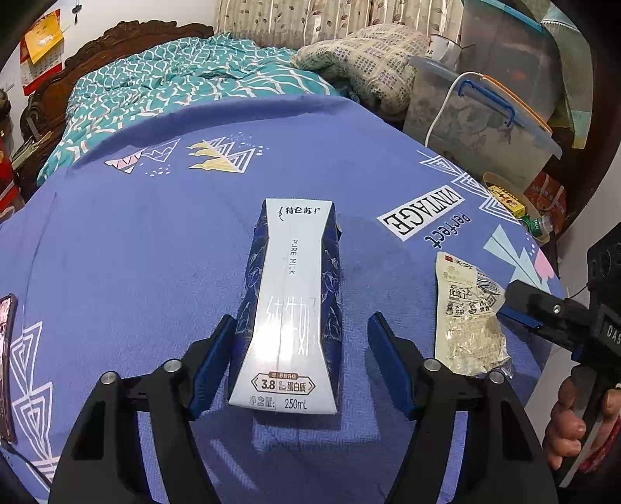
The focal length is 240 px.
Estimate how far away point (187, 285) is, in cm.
15.8
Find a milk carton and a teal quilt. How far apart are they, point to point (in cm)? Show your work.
Milk carton: at (293, 310), depth ≈ 10.5 cm
Teal quilt: at (175, 89), depth ≈ 60.0 cm
Difference across the image ≈ 79.2 cm
Depth difference = 60.0 − 10.5 = 49.5 cm
Straight-line distance = √(difference across the image² + depth difference²) = √(79.2² + 49.5²) = 93.4 cm
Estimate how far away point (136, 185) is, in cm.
23.6
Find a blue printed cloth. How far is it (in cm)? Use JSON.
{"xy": [136, 252], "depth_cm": 17.1}
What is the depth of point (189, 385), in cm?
6.4
